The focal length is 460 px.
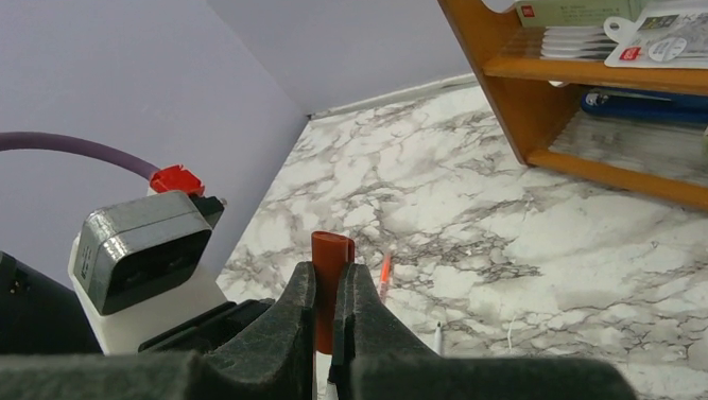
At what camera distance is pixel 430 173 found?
65.8 centimetres

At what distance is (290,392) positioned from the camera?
59 millimetres

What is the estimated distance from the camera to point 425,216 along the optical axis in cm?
60.7

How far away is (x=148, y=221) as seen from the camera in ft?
0.546

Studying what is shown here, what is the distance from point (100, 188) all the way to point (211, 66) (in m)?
0.307

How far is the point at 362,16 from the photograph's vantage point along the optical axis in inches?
29.98

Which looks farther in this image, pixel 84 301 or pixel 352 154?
pixel 352 154

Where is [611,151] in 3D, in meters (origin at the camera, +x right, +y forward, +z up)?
(0.286, 0.508, 0.054)

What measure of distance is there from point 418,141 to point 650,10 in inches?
14.59

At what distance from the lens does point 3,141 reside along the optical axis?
0.175 m

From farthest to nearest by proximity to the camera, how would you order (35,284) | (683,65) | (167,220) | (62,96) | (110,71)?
(110,71) → (62,96) → (683,65) → (35,284) → (167,220)

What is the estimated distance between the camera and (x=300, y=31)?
0.840 metres

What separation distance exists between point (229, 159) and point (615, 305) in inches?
27.20

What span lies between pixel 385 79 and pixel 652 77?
56.5cm

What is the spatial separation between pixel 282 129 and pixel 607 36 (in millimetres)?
695

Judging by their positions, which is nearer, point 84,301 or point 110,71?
point 84,301

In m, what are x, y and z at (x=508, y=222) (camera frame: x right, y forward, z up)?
(0.178, 0.527, -0.026)

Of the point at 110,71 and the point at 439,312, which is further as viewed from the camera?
the point at 110,71

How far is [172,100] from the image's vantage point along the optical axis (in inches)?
31.59

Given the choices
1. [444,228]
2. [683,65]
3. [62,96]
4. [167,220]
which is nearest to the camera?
[167,220]

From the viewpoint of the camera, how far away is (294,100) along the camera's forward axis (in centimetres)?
101.0

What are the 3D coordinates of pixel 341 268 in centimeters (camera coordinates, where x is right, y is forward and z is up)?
(-0.4, 13.6, -2.1)

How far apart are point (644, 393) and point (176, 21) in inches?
33.47
